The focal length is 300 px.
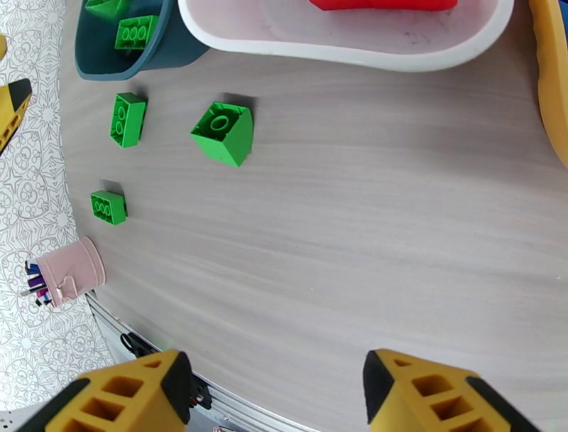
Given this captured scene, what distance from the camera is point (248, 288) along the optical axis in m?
0.25

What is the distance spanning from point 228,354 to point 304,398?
0.10 metres

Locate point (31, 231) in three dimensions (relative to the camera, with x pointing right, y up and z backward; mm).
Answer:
(-515, -27, -441)

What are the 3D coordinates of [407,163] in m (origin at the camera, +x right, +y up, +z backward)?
(0.070, 0.031, -0.155)

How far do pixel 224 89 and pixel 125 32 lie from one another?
0.437 feet

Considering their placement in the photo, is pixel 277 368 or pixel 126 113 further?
pixel 277 368

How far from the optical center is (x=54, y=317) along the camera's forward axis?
0.49m

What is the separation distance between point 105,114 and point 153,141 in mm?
115

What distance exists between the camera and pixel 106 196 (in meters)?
0.32

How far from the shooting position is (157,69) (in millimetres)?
232

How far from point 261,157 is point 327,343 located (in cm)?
15.3

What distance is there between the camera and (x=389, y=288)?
0.18m

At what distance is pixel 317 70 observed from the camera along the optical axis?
0.538 feet

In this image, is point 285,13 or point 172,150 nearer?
point 285,13

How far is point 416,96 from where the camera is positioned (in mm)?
140

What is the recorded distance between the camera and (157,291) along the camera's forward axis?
343 millimetres

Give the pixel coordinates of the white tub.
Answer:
(340, 47)
